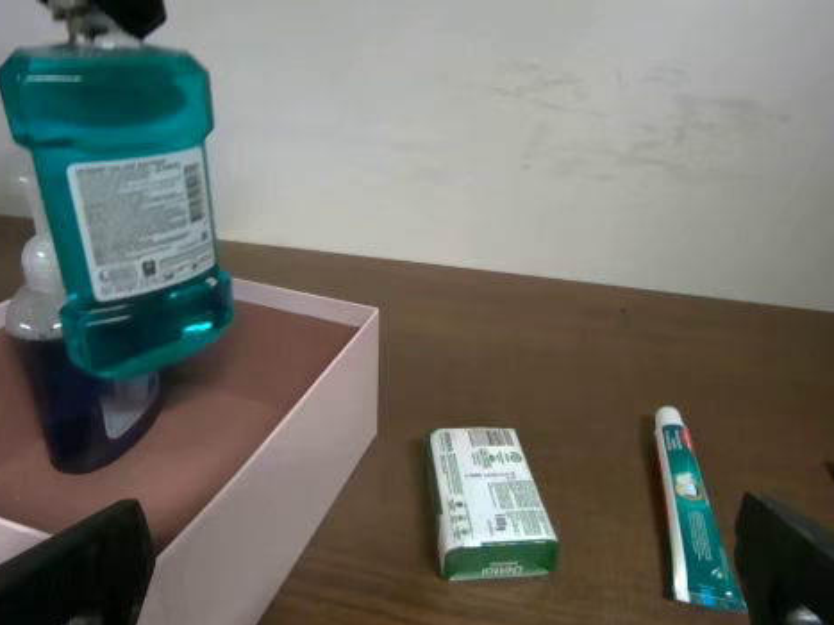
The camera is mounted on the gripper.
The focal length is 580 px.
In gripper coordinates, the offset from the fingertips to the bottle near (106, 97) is 0.116 meters to the left, 0.058 meters up and 0.146 meters forward.
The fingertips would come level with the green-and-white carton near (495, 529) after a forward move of 0.142 meters.
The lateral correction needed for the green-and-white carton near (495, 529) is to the right.
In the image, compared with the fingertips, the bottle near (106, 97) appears higher.
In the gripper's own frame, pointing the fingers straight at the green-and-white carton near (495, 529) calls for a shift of 0.031 meters to the right and 0.138 meters down.
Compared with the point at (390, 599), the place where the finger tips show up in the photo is higher.
